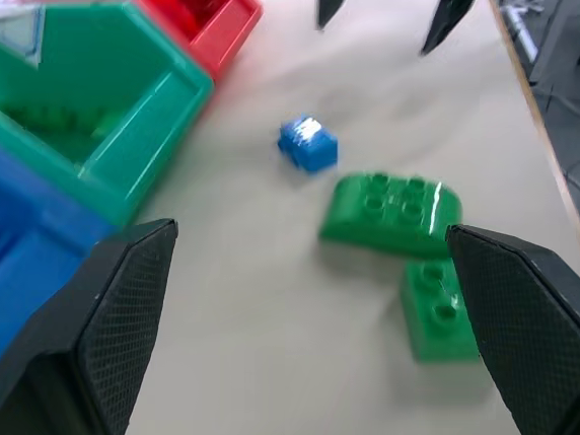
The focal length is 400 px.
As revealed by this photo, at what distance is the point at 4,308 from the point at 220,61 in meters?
0.199

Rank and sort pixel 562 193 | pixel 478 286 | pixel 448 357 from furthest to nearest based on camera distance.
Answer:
pixel 562 193
pixel 448 357
pixel 478 286

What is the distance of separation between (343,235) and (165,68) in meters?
0.150

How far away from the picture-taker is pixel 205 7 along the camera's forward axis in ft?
1.054

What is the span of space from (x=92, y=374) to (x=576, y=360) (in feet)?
0.239

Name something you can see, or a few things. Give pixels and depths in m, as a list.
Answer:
- blue block [306,143]: 0.226 m

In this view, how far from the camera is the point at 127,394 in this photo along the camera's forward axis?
6.9cm

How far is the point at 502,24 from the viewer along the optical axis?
332 mm

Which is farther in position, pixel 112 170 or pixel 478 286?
pixel 112 170

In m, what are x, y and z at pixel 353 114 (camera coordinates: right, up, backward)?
(0.043, 0.070, -0.268)

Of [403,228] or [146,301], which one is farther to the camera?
[403,228]

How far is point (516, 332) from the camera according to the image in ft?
0.242

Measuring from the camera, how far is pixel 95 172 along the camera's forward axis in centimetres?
17.9

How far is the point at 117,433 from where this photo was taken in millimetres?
65

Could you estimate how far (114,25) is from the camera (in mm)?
226

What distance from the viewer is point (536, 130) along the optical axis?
24.3 cm

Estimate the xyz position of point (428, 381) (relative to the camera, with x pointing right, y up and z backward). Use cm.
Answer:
(5.2, -6.2, -15.1)

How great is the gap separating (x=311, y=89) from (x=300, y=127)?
0.071 m
